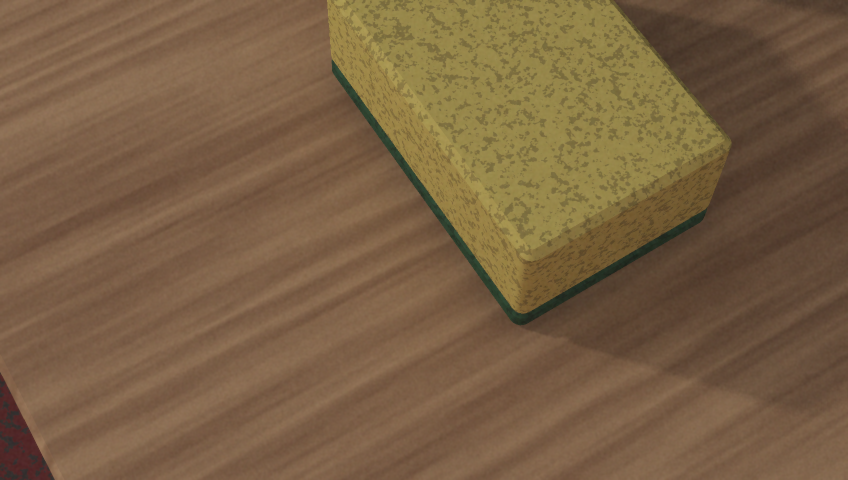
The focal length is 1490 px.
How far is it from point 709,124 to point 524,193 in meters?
0.05

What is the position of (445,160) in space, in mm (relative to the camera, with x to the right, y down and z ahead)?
(5, -19, 350)

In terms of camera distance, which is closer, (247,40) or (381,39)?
(381,39)

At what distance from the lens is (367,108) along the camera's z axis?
39.0cm

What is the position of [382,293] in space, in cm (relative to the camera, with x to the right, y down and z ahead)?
(-1.0, 1.3, 37.1)

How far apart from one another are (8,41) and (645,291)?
0.604 feet

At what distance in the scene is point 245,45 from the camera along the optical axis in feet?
1.33

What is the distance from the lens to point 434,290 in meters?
0.37

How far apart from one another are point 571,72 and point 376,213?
0.208 feet

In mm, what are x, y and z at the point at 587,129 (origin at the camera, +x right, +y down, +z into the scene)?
(38, -26, 349)

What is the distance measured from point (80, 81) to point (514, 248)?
136 mm

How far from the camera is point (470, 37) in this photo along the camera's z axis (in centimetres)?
36.1

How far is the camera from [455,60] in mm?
358

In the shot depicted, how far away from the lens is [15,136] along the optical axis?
39.1 cm

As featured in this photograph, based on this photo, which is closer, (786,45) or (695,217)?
(695,217)

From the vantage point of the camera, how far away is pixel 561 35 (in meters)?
0.36

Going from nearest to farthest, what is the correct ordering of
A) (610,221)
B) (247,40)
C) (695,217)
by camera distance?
(610,221)
(695,217)
(247,40)

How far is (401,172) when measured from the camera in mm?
387

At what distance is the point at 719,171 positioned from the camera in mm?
357

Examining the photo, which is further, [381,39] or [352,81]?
[352,81]

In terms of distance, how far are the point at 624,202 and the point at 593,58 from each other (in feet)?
0.13

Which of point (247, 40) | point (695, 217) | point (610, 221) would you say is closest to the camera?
point (610, 221)

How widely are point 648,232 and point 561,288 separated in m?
0.03
